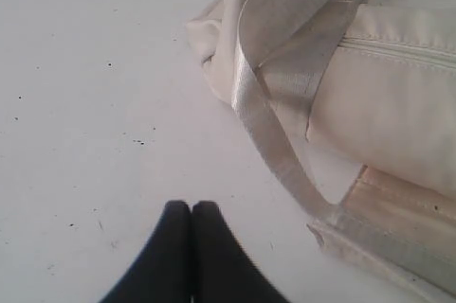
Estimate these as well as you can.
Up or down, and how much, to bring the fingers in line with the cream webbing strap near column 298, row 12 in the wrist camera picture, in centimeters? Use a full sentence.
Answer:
In the wrist view, the vertical jog that puts the tool tip in line with the cream webbing strap near column 298, row 12 is 3.0 cm up.
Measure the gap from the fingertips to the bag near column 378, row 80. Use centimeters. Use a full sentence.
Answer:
The Euclidean distance from the gripper fingertips to the bag near column 378, row 80 is 17.2 cm.
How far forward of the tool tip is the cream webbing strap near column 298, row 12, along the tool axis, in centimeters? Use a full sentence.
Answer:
Looking down the gripper's axis, the fingertips are behind the cream webbing strap near column 298, row 12 by 17.5 cm.
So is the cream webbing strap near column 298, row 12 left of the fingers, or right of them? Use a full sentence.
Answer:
Measured against the claw, the cream webbing strap near column 298, row 12 lies right.
